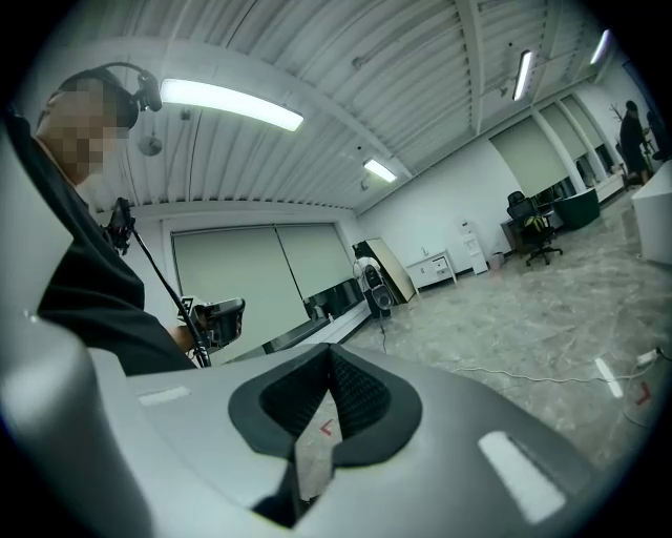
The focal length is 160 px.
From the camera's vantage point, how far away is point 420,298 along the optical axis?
10.917 ft

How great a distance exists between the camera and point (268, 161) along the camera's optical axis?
1883 mm

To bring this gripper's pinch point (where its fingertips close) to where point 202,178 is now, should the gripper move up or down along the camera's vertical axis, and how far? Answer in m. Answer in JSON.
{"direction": "up", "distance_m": 1.214}

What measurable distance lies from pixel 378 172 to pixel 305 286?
2.529 metres

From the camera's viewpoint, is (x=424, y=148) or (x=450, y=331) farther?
(x=424, y=148)

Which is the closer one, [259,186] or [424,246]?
[259,186]

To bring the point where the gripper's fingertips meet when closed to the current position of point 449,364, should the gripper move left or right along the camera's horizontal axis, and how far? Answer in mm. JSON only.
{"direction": "right", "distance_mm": 1076}

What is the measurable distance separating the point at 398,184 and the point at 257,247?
3808 mm

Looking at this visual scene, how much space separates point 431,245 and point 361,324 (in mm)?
2714

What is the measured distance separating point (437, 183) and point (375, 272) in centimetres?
291.6

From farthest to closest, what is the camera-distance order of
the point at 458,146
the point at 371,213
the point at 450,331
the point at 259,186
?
the point at 371,213, the point at 458,146, the point at 259,186, the point at 450,331

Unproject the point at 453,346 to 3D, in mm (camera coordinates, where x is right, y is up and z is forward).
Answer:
(1265, -855, 1306)

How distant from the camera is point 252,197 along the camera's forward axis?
2445 mm

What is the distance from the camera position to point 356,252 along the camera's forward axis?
13.486 ft

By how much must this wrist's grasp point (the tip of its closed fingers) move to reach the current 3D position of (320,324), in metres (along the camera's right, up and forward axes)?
(-0.207, -1.084, 2.787)

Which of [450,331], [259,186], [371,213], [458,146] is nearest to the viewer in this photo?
[450,331]

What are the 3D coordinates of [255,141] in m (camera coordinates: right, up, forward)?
(-0.920, 1.486, 1.511)

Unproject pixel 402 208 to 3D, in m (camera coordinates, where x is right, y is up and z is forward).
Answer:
(1.975, 1.564, 4.070)

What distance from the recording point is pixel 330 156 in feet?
7.435

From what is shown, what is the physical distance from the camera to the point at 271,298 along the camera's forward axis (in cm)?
251.2

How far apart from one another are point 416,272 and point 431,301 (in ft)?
3.304

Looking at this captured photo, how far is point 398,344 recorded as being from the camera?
1925 millimetres

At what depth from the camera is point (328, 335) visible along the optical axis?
8.717 ft

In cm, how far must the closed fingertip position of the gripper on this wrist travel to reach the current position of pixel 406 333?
248.9

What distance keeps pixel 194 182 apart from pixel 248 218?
1071 millimetres

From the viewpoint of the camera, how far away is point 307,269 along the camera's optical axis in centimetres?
321.7

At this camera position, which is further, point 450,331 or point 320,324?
point 320,324
